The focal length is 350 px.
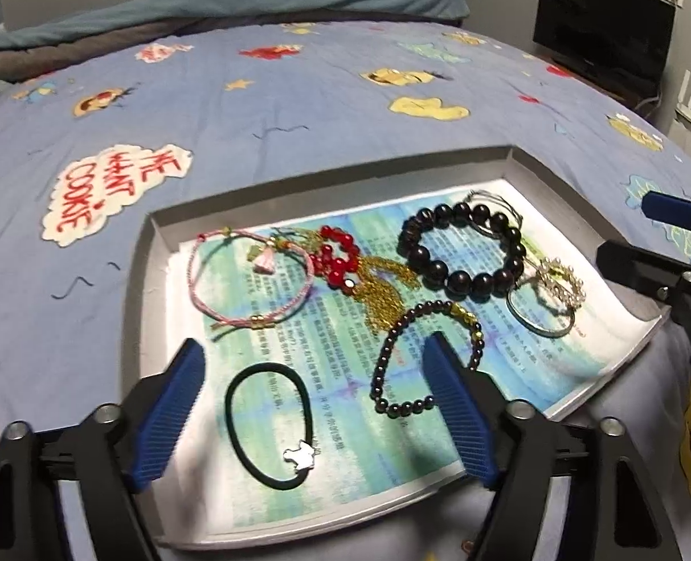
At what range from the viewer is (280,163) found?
0.290 m

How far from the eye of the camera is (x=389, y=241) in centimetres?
22.8

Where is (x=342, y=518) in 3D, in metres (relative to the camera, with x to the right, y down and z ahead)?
(0.001, 0.077, 0.095)

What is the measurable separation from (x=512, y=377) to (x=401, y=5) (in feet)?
3.897

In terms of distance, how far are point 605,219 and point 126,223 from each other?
35.6 centimetres

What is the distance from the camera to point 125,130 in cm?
33.8

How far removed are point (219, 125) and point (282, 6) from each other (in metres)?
0.792

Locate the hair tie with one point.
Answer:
[270, 422]

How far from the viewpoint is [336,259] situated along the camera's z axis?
0.694 ft

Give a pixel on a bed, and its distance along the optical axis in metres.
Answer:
(258, 114), 0.361 metres

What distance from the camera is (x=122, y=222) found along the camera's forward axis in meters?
0.228

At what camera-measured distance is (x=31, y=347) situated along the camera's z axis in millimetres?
152

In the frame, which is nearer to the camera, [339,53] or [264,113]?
[264,113]

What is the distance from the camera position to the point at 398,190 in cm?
25.2

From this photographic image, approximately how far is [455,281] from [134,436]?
0.176 m

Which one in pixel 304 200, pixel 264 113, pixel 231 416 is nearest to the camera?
pixel 231 416

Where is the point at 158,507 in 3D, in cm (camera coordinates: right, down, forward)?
(-6.6, 8.7, 9.7)

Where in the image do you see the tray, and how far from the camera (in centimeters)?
[334, 177], 23.0 centimeters

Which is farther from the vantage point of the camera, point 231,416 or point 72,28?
point 72,28

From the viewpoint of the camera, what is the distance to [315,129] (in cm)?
33.4
